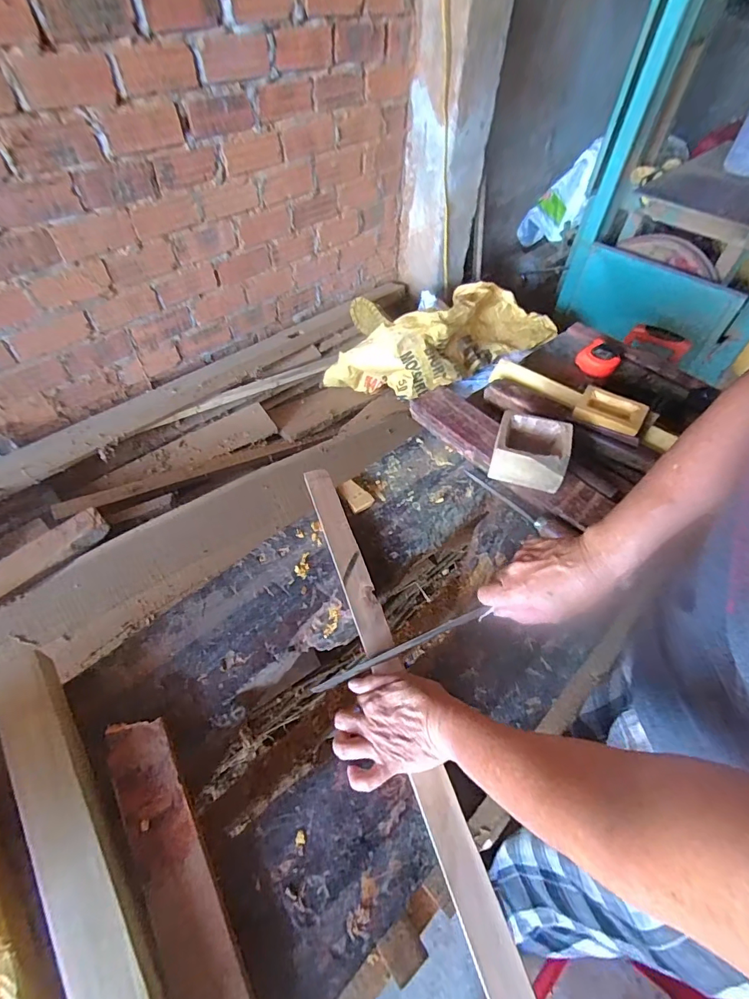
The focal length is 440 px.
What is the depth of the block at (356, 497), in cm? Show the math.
Opposite edges: (346, 481), (367, 510)
True size ~ 5.3 cm
Size in the image = sqrt((367 - 346)**2 + (510 - 481)**2) = 36 px
Depth = focal length * true size / size in the image = 440 * 5.3 / 36 = 64.8 cm
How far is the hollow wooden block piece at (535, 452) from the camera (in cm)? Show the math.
Opposite edges: (494, 444), (570, 460)
True size ~ 11.0 cm
Size in the image = sqrt((570 - 494)**2 + (460 - 444)**2) = 78 px
Depth = focal length * true size / size in the image = 440 * 11.0 / 78 = 62.1 cm
